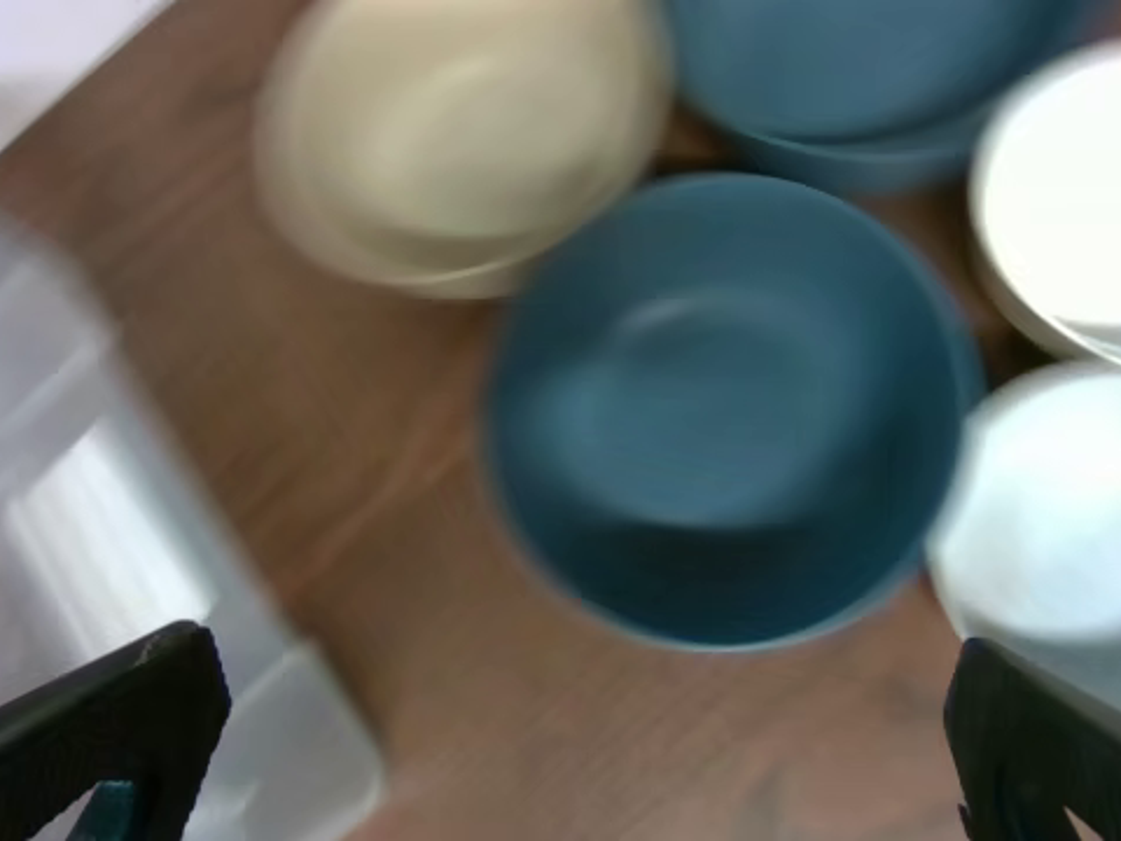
Operator: need width of the blue bowl seen at (x=734, y=388)
Roughly is fine.
Robot: 163 mm
Operator: From this vantage point, how far off is the blue bowl seen at (x=734, y=388)? Roughly is fine.
Robot: 320 mm
